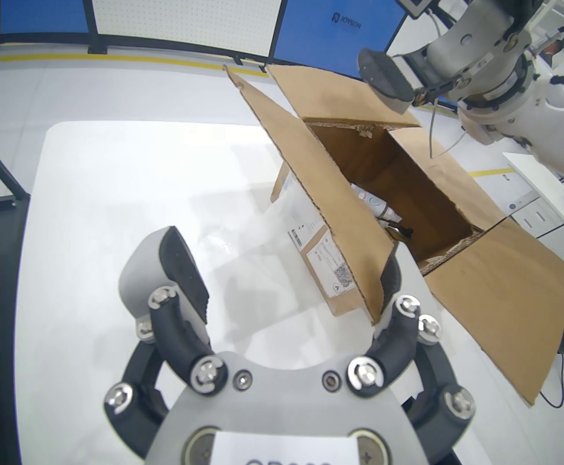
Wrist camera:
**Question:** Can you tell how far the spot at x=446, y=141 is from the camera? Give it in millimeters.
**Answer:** Depth: 2923 millimeters.

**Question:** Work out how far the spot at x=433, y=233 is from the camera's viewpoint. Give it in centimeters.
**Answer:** Maybe 41.7 centimeters.

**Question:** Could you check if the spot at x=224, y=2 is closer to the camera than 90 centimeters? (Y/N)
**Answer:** N.

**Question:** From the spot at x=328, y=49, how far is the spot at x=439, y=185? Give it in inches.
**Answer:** It's about 111.0 inches.

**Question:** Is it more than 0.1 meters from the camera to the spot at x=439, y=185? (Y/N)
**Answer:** Y.

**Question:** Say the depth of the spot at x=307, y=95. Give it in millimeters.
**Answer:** About 303 millimeters from the camera.

